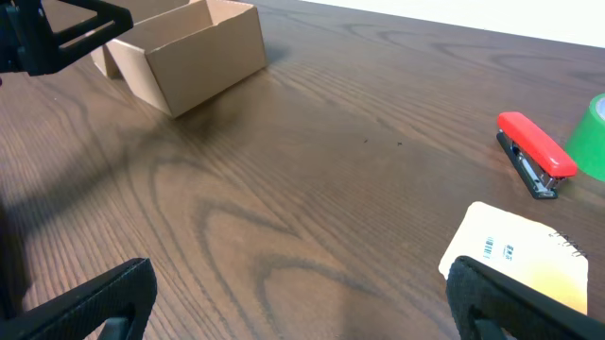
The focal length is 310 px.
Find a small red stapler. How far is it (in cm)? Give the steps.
Location: (544, 165)
Endpoints: (515, 167), (548, 136)
Size in pixels = sqrt((548 - 515)**2 + (167 - 136)**2) = 45 px
Real size ~ 3.9 cm
Depth = focal length * real size / size in pixels = 310 * 3.9 / 45 = 26.9 cm
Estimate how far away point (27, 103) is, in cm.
54.6
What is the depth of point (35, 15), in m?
0.218
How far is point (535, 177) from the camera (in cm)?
27.8
